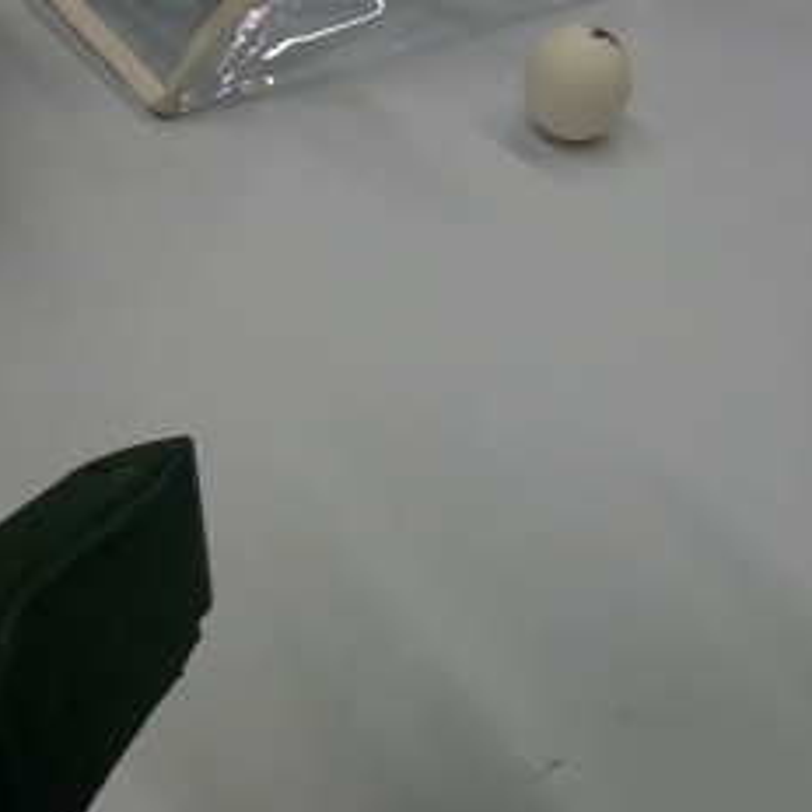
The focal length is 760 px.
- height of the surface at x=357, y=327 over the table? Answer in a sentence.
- Measured up from the table, the surface at x=357, y=327 is at 0 centimetres.
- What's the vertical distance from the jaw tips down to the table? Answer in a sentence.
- The fingertips are 7 centimetres off the table.
